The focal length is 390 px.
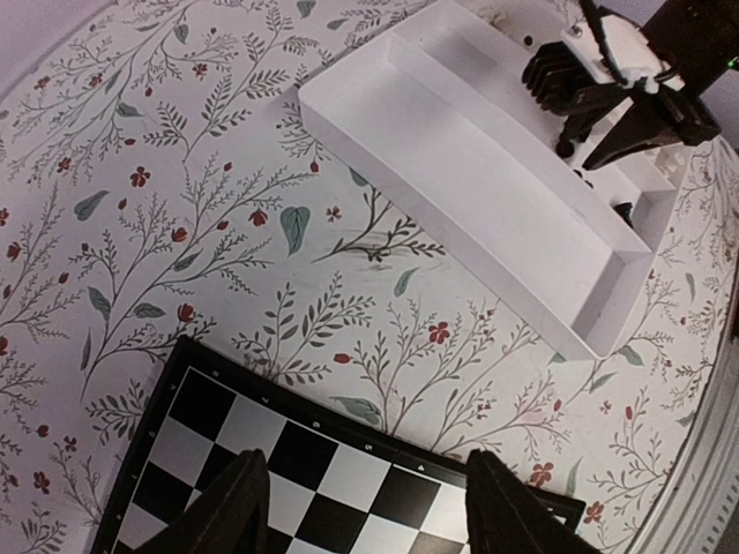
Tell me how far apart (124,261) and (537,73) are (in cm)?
27.5

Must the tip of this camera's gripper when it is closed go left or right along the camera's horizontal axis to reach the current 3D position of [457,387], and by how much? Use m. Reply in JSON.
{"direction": "right", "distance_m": 0.057}

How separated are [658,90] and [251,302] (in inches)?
10.94

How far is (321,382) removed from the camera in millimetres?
227

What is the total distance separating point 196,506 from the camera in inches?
2.51

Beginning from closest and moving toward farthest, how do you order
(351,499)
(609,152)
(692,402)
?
1. (351,499)
2. (609,152)
3. (692,402)

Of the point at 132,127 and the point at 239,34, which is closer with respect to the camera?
the point at 132,127

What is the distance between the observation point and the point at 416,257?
0.832 feet

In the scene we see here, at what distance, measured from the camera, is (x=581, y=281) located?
26.0 cm

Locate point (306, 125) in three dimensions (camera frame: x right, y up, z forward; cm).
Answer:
(-4.2, 10.3, 26.3)

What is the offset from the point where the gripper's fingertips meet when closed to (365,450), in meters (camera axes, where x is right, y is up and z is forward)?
(-0.001, -0.048, 0.110)

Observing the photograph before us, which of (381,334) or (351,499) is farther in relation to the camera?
(381,334)

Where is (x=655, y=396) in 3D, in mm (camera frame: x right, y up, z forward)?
(230, -99, 245)

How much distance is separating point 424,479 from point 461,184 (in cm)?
19.6

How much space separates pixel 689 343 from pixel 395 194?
0.942 feet

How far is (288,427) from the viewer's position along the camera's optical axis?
7.99 inches

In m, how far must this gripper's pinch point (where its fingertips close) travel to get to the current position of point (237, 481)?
0.034

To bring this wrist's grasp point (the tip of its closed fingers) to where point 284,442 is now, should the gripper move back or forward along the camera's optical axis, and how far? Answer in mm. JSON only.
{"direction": "forward", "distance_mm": 107}

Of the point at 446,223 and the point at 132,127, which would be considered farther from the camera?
the point at 132,127

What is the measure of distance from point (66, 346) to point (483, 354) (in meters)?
0.281

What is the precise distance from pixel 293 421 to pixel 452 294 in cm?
12.5

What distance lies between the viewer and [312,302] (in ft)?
0.785

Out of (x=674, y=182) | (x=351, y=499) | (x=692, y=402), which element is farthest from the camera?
(x=674, y=182)

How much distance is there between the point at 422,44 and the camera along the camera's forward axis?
0.304 meters

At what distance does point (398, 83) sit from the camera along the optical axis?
0.289 metres

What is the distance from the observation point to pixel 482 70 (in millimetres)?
303

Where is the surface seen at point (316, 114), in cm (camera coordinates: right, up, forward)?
(-3.2, 10.3, 24.4)
